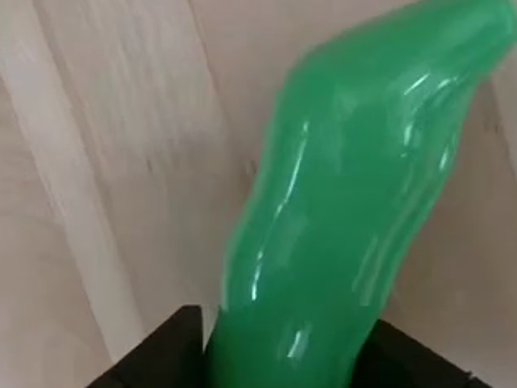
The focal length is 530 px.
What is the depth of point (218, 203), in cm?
11.0
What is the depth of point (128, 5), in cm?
10.5
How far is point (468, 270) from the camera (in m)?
0.100
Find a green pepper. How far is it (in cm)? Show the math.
Pixel: (352, 249)
Edges: (250, 200), (401, 263)
Size in pixels = √((401 - 250)² + (263 - 200)²) = 164 px
Real size ≈ 2.4 cm
Distance from the camera = focal length · real size / size in pixels = 530 · 2.4 / 164 = 7.8 cm
